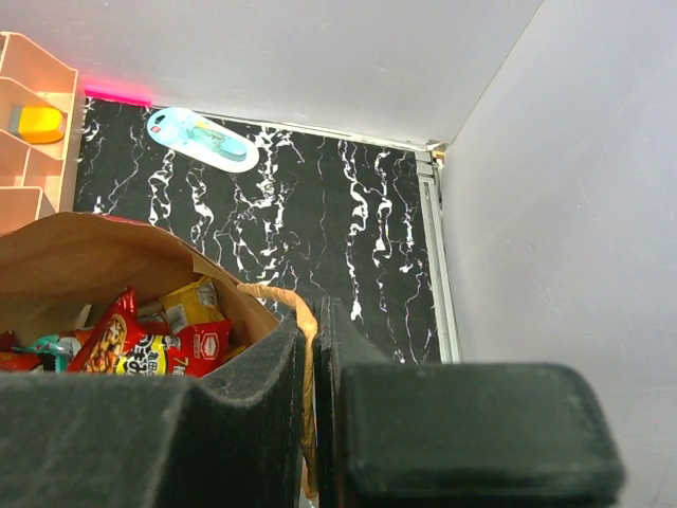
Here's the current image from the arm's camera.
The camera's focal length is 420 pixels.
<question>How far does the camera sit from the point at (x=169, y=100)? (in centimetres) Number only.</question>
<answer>62.6</answer>
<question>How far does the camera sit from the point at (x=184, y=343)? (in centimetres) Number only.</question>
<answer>32.1</answer>
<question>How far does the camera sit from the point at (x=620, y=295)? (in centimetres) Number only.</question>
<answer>33.1</answer>
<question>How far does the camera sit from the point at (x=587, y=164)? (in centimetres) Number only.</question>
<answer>38.9</answer>
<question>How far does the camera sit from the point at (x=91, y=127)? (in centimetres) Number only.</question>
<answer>57.2</answer>
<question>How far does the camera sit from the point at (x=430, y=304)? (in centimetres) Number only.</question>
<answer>55.9</answer>
